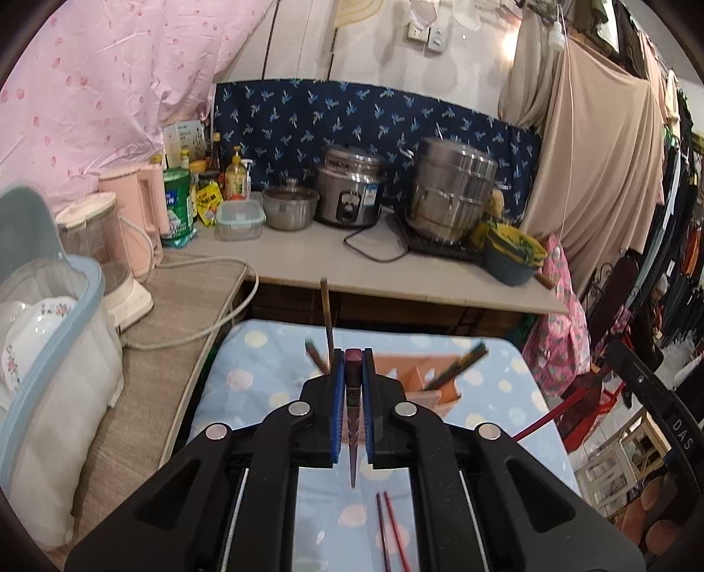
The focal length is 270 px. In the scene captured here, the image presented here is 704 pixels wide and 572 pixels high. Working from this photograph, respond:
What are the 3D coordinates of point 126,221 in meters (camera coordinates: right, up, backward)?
(-0.432, 0.121, -0.371)

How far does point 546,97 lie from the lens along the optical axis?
2.456 feet

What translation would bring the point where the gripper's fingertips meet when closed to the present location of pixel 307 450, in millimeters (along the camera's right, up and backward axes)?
(-12, -10, 69)

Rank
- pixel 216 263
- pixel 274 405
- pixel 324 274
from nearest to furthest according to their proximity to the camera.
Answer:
1. pixel 274 405
2. pixel 216 263
3. pixel 324 274

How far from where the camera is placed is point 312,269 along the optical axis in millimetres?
685

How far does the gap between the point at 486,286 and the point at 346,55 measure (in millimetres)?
1078

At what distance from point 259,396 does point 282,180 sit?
3.201 feet

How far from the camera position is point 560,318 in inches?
33.41

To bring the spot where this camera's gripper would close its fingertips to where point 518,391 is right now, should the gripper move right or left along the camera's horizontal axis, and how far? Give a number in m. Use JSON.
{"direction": "right", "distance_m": 0.361}

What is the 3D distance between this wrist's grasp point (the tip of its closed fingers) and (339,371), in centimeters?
2.7

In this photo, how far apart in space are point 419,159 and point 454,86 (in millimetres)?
579

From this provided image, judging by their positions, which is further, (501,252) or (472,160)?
(501,252)

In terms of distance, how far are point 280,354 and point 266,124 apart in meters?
0.932

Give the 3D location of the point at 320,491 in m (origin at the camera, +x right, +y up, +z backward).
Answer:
(-0.046, -0.285, -0.292)

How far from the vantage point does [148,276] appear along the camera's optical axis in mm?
491

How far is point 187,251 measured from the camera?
2.136 ft

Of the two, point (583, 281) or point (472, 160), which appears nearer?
point (472, 160)

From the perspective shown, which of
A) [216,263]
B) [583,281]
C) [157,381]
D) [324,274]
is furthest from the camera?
[583,281]

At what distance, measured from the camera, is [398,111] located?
0.903 m

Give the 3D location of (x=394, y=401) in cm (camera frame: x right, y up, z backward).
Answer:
(1.4, -3.8, -8.2)

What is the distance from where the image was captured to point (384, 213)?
1145 millimetres

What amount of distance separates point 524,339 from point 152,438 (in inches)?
47.65

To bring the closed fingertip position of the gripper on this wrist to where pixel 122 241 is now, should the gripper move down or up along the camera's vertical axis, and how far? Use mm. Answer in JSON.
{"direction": "up", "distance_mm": 120}

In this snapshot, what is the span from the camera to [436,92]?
0.942 m

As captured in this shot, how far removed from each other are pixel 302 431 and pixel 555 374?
4.082 ft

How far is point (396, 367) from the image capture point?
0.356 m
